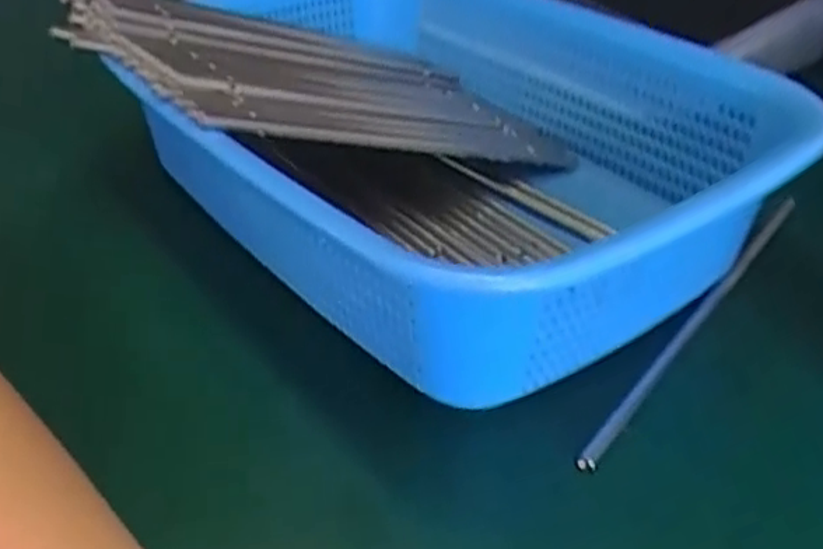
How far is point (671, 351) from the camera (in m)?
0.325
